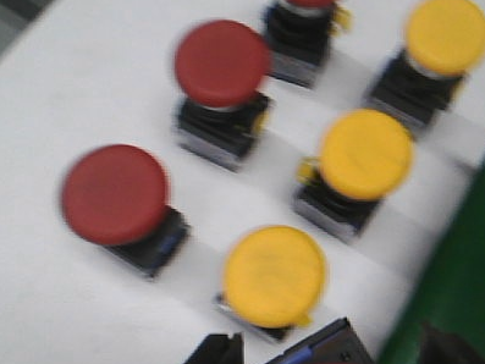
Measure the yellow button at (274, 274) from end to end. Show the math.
Physical size: about 3.7 cm
Opposite edges: (274, 226), (274, 327)
Apparent size = 327 - 226 = 101 px
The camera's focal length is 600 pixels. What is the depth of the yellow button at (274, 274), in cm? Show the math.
Depth = focal length * physical size / apparent size = 600 * 3.7 / 101 = 22.0 cm
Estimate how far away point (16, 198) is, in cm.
28.5
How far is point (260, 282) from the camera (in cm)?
21.4
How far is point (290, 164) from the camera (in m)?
0.308
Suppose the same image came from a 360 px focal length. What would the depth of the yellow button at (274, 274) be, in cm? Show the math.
Depth = focal length * physical size / apparent size = 360 * 3.7 / 101 = 13.2 cm
